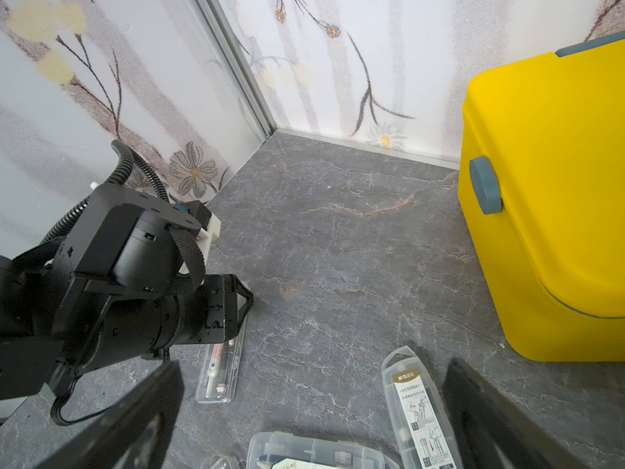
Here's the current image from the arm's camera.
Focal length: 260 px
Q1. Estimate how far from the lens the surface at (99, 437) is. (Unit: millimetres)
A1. around 66 mm

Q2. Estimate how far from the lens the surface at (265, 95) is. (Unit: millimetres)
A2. around 599 mm

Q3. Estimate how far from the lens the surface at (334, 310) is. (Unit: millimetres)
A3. around 340 mm

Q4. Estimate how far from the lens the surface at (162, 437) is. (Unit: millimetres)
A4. around 88 mm

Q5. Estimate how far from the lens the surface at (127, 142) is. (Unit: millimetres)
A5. around 466 mm

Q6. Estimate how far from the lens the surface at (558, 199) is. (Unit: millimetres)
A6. around 166 mm

